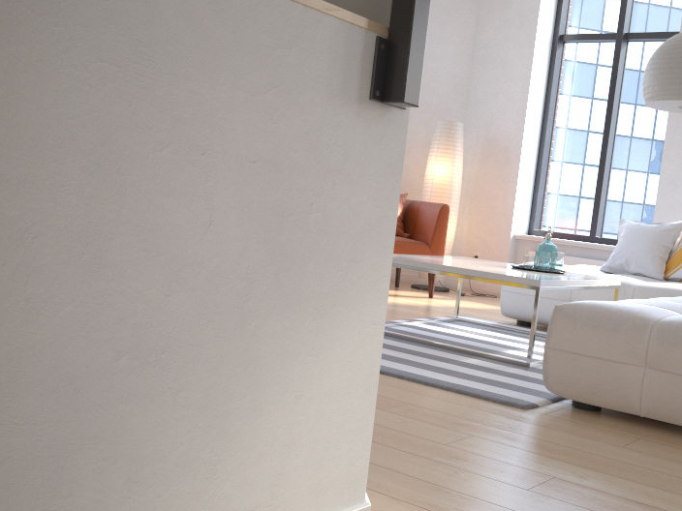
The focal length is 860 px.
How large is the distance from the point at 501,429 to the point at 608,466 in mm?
435

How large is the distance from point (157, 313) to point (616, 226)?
7030 millimetres

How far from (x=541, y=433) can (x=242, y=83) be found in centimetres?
197

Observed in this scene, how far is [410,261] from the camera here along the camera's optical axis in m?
4.62

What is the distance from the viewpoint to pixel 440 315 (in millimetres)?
6031

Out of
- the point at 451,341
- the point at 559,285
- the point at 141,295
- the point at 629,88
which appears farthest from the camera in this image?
the point at 629,88

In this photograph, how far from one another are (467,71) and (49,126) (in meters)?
7.42

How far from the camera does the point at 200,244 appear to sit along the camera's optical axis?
52.9 inches

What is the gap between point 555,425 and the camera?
3.06 metres

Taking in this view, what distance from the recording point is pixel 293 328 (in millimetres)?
1538

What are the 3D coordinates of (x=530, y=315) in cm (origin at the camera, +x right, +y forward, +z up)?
(128, 576, -40)

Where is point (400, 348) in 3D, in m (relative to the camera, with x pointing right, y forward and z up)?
(0.30, 4.31, -0.47)

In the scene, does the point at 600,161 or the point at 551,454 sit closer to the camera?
the point at 551,454

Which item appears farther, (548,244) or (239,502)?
(548,244)

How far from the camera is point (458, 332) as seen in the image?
202 inches

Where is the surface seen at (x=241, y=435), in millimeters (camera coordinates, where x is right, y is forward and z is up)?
(-169, 1469, -309)

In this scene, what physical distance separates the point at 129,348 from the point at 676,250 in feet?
17.4

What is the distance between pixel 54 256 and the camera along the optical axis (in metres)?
1.15

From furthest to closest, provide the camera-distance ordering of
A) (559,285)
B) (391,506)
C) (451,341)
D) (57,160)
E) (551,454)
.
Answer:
(451,341), (559,285), (551,454), (391,506), (57,160)

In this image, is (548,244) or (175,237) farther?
(548,244)

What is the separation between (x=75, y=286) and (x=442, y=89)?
24.0ft

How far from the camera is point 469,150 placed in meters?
8.19

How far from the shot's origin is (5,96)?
1.07m
